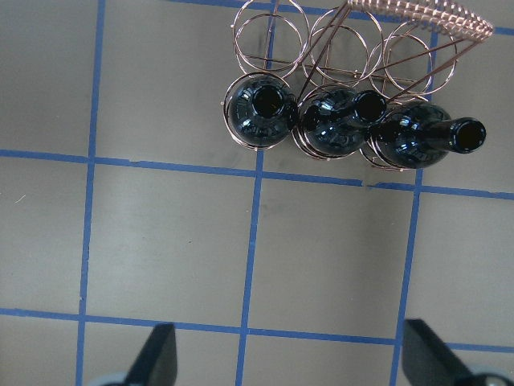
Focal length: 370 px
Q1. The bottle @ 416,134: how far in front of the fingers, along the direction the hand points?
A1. 21.7 centimetres

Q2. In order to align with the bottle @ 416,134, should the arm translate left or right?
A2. Right

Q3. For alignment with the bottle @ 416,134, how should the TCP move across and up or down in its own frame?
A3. Right 14.4 centimetres, then up 9.7 centimetres

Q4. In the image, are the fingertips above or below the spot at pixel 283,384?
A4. Above

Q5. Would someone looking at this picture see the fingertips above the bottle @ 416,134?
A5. No

